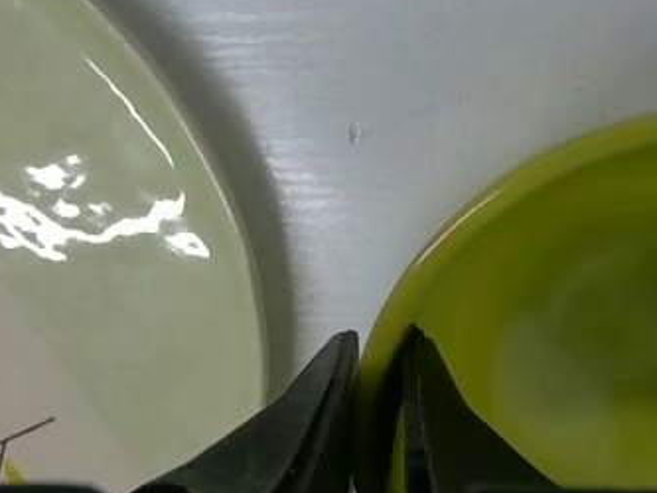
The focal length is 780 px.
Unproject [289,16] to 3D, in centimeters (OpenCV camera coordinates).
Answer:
(-0.8, -4.8, 16.5)

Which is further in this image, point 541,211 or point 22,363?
point 22,363

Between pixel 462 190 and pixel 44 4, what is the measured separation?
96 millimetres

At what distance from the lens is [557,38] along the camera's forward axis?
6.16 inches

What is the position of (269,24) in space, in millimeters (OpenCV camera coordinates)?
(-12, -47, 166)

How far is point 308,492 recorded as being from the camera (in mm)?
77

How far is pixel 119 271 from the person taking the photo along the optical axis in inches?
7.28

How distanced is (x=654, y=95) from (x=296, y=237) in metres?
0.08

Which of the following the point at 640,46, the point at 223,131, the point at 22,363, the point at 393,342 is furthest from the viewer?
the point at 22,363

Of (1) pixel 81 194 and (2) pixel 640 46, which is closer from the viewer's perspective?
(2) pixel 640 46

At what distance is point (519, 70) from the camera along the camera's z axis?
0.16m

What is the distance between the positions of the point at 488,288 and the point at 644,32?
0.06 meters

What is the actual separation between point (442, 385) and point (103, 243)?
100 mm

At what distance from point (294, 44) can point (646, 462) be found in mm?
125

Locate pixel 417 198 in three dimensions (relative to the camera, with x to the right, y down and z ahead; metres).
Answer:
(0.020, -0.011, 0.173)

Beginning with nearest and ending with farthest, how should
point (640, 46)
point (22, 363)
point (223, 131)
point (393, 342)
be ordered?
point (393, 342) → point (640, 46) → point (223, 131) → point (22, 363)

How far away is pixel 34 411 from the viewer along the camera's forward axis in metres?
0.20

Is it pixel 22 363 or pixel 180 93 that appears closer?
pixel 180 93

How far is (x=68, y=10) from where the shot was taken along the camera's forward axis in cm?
16.6

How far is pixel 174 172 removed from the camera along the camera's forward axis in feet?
0.57

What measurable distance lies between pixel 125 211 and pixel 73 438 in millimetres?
64

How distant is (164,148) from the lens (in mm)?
173

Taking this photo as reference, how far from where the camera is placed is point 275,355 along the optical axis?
19.1 cm
